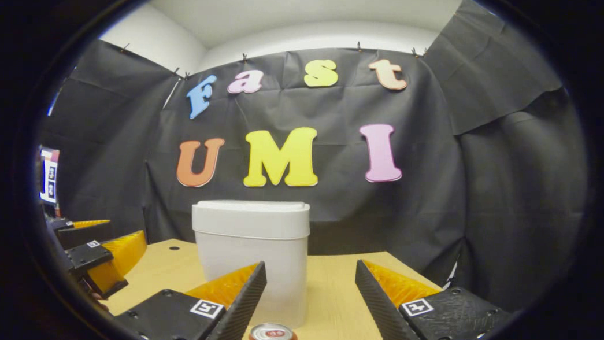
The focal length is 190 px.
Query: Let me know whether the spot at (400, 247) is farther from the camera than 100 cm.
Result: no
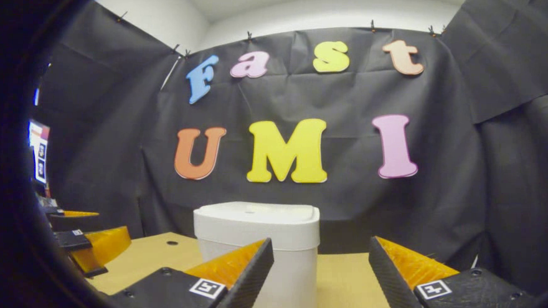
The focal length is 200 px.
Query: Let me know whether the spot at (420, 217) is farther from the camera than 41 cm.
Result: yes
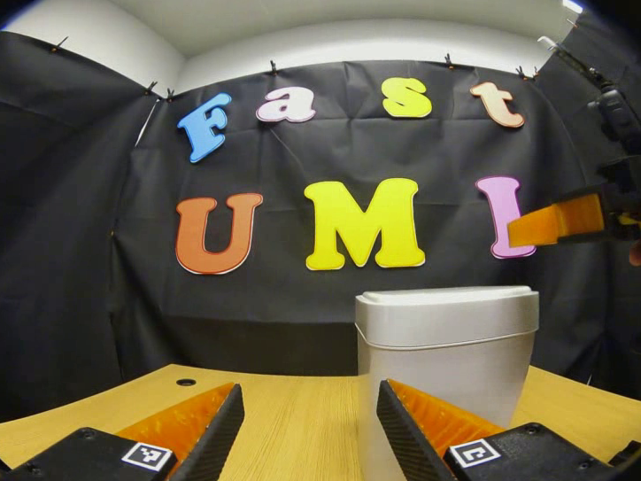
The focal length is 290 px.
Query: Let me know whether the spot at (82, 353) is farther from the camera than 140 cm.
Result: no
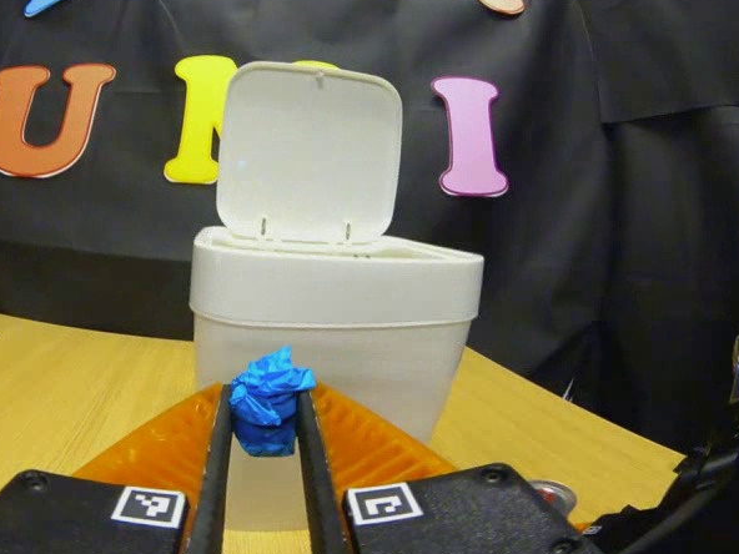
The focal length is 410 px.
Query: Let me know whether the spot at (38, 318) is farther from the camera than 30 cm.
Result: yes
